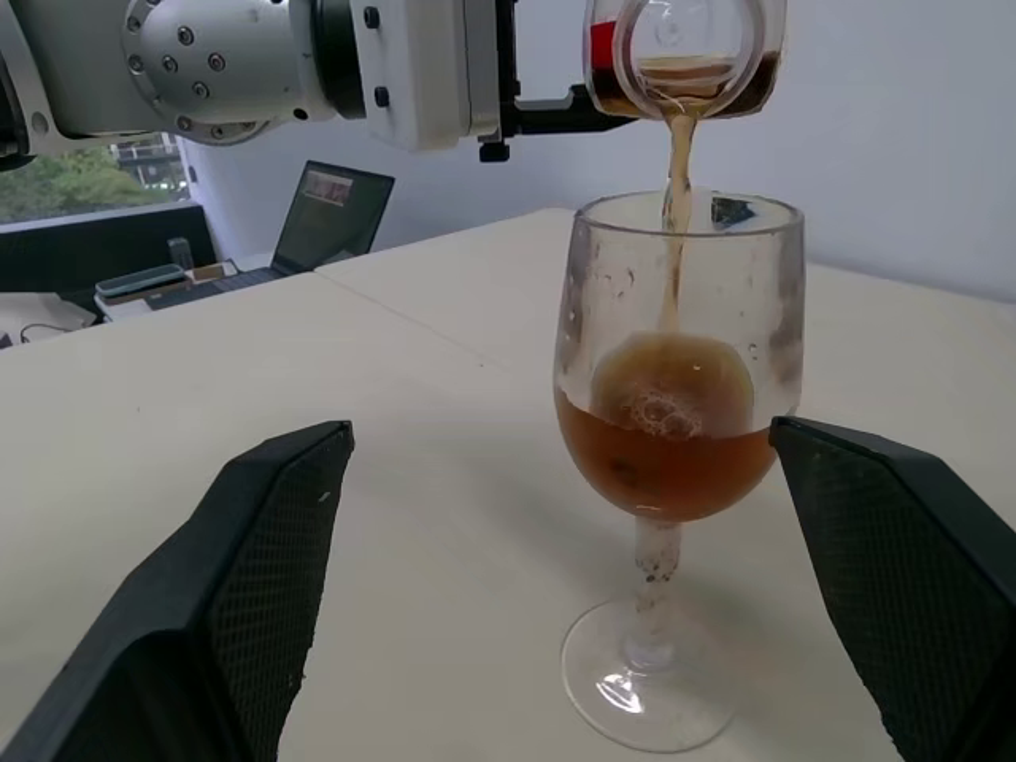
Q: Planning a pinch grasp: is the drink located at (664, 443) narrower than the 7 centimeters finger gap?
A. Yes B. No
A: A
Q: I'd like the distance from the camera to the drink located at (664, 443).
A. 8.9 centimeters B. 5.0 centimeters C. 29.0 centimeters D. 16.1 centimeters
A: D
